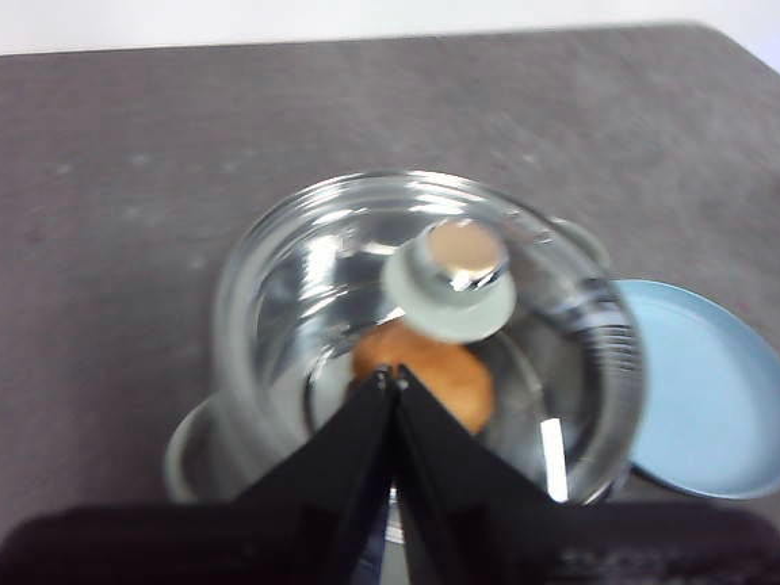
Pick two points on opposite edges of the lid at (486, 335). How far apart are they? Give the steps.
True size ~ 24.0 cm
Opposite edges: (216, 318), (636, 345)
Size in the image = sqrt((636 - 216)**2 + (345 - 318)**2) = 421 px
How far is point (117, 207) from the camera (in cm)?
54.4
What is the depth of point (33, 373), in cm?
42.7
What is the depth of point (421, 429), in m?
0.099
